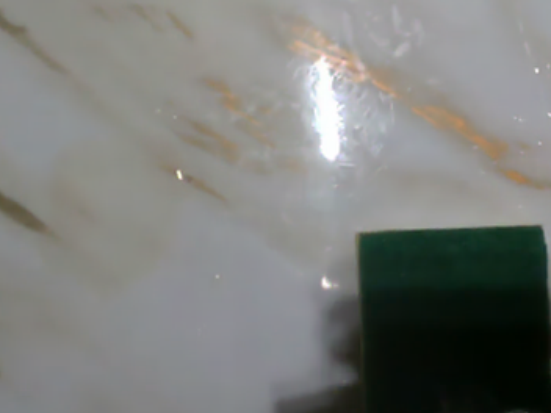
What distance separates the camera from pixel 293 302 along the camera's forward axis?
0.294 metres

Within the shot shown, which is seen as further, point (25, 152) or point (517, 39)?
point (25, 152)

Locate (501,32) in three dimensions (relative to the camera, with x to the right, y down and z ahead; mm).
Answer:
(92, -71, 286)

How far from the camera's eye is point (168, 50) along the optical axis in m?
0.300

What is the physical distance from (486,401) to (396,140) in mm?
110

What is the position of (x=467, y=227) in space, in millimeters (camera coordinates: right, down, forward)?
(79, 9, 287)

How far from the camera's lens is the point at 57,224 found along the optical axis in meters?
0.305

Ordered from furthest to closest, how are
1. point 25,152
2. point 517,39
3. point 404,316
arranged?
1. point 25,152
2. point 517,39
3. point 404,316

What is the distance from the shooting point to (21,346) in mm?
306

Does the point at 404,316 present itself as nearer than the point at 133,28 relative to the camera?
Yes

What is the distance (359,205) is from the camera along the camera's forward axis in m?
0.292

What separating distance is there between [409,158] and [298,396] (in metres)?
0.110

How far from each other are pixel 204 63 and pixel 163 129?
0.104ft

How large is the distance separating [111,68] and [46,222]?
7.0 centimetres

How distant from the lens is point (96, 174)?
0.994 feet

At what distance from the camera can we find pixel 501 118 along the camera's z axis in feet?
0.938

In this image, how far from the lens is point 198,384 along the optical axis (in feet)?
0.979

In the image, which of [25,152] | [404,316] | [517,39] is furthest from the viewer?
[25,152]

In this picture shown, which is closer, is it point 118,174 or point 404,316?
point 404,316

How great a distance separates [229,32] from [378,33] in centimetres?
6.1

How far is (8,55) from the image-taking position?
0.307 m

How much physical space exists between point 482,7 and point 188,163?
0.137m

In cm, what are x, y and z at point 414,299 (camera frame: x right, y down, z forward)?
(5.2, 3.5, 26.0)
